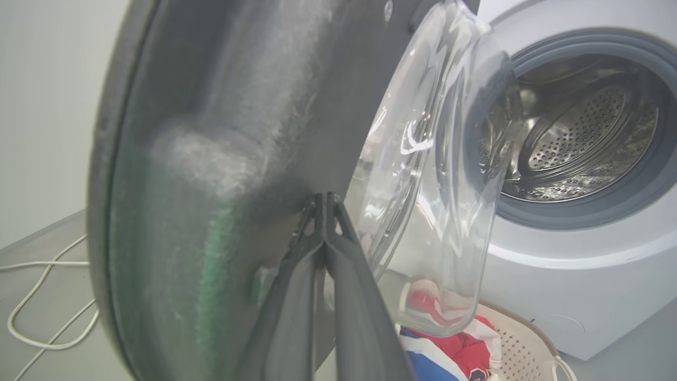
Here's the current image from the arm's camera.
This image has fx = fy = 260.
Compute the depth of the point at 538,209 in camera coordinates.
49.7 centimeters
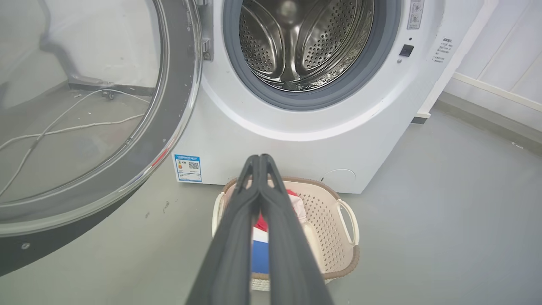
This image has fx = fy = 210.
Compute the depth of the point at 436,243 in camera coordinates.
63.6 centimeters
